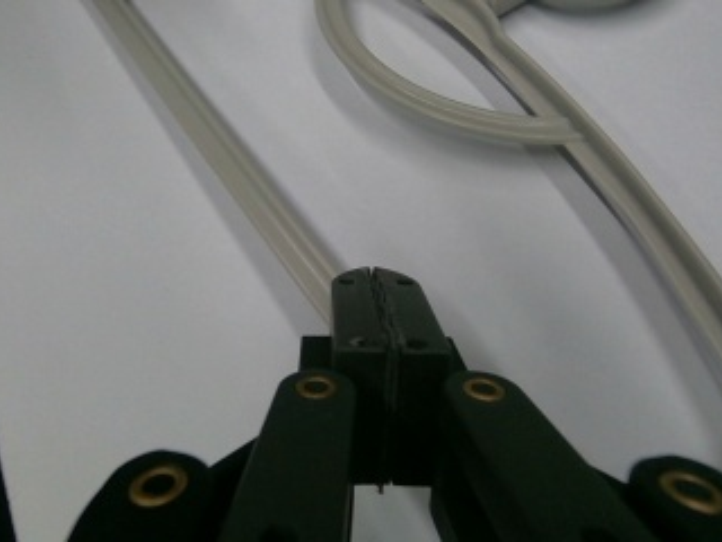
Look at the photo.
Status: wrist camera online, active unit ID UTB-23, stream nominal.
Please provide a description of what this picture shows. A black, jointed robotic gripper is positioned above a pale surface on which there are long greyish-beige bars, one of them joined to a curved piece, resembling parts of a clothes hanger.
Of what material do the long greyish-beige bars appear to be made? They appear to be made of plastic.
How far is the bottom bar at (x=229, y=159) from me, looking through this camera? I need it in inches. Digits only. 6.5
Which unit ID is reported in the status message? The reported unit ID is UTB-23.
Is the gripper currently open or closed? It appears closed.
